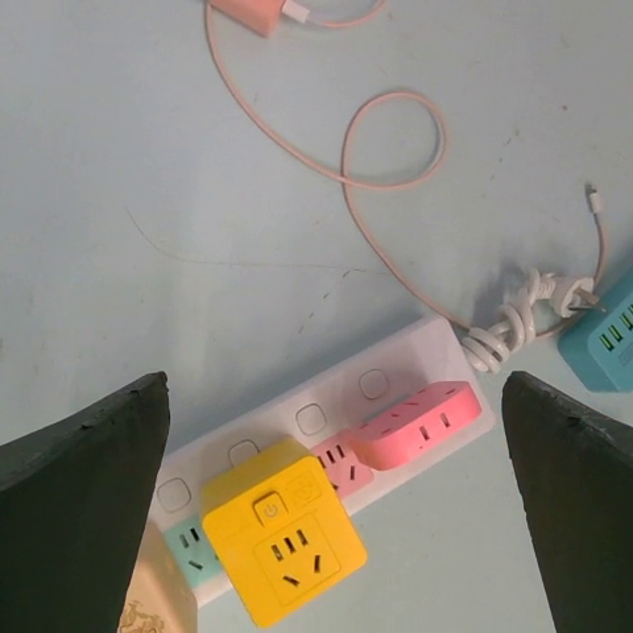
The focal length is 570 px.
Prompt: For the white power strip and the yellow cube adapter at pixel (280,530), which is farther from the gripper's fingertips?
Response: the white power strip

Prompt: Given the location of the pink plug at pixel (420,422), what camera-frame translation (left/right, up/down, forward/back) would bring the yellow cube adapter at pixel (280,530) to it? Answer in centimetres.
Response: 6.5 centimetres to the right, 4.4 centimetres up and 2.1 centimetres forward

